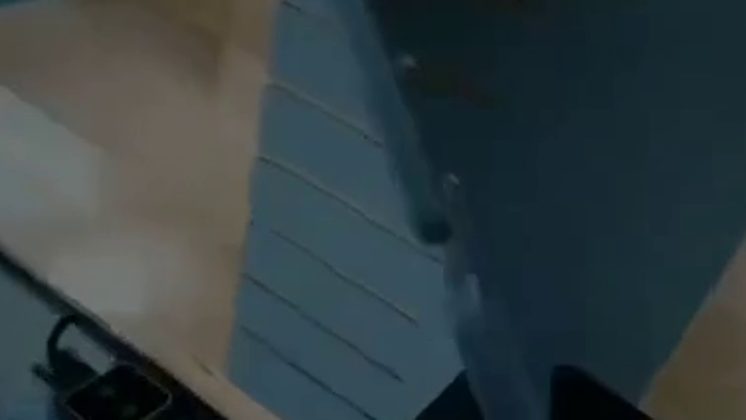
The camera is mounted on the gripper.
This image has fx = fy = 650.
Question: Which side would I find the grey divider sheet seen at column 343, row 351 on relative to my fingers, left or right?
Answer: From what I can see, left.

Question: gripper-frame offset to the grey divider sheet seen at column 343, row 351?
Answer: It's 0.067 m to the left, 0.081 m down and 0.172 m forward.

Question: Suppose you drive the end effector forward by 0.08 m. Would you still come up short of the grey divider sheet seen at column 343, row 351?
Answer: yes

